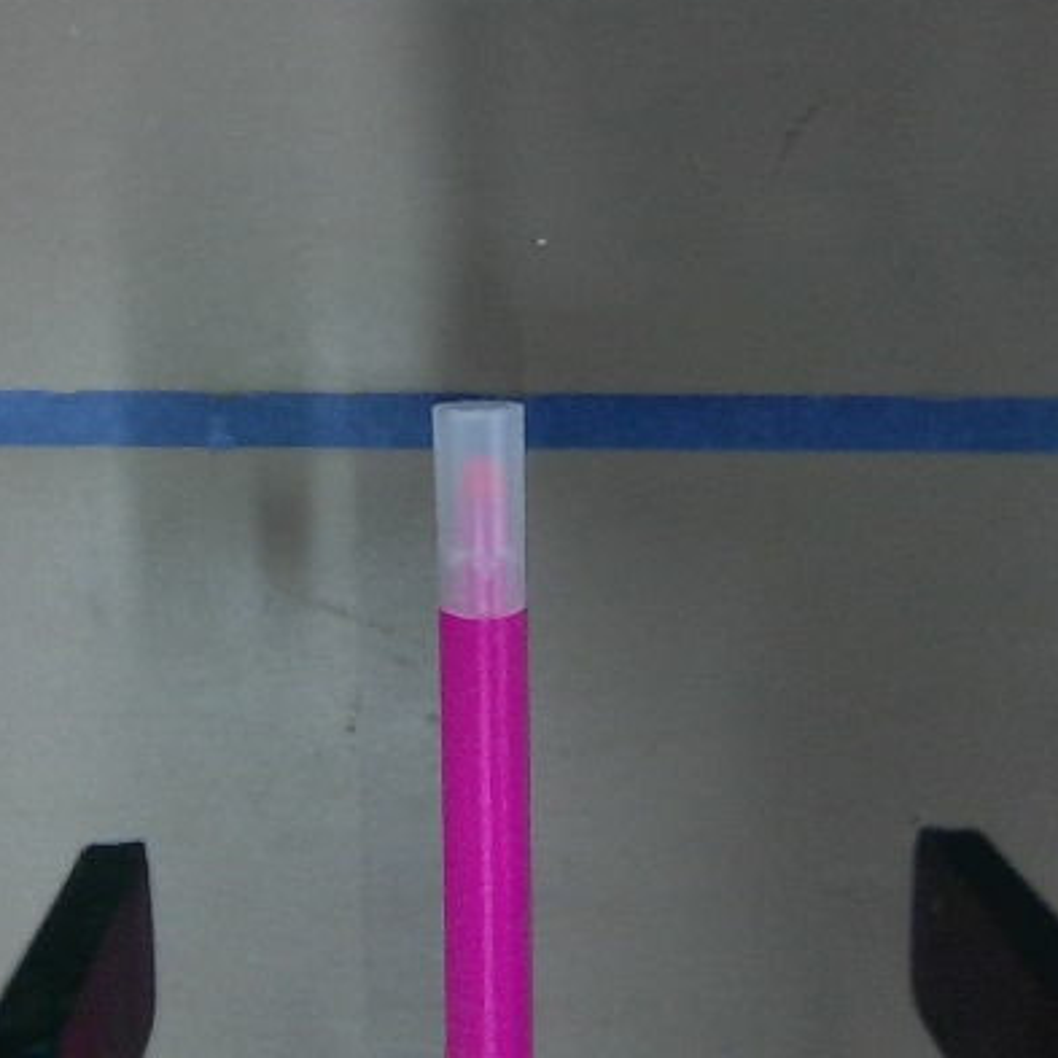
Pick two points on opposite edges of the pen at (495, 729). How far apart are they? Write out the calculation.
Physical span: about 1.4 cm
Edges: (441, 730), (525, 729)
Span in pixels = sqrt((525 - 441)^2 + (730 - 729)^2) = 84 px
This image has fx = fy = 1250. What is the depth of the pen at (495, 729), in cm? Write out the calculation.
Depth = focal length * physical span / span in pixels = 1250 * 1.4 / 84 = 20.8 cm
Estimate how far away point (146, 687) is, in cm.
22.2
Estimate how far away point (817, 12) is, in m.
0.207
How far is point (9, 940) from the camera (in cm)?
22.8
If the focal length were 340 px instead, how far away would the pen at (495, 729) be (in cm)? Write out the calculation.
Depth = focal length * physical span / span in pixels = 340 * 1.4 / 84 = 5.7 cm
